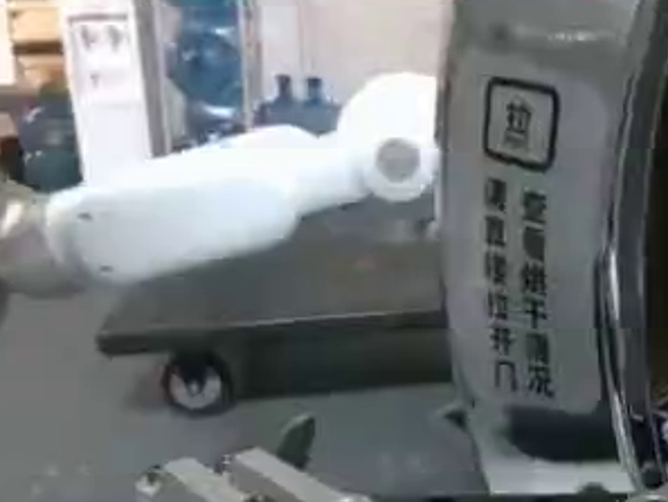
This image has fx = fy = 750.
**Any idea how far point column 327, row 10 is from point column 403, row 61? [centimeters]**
About 38.9 cm, straight-line.

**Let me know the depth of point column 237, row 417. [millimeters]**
Point column 237, row 417 sits about 1348 mm away.

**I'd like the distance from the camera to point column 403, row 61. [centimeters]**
I'd estimate 323.1 cm.

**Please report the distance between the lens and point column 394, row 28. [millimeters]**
Roughly 3199 mm.

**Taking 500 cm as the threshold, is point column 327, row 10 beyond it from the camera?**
Nope

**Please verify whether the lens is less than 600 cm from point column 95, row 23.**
Yep

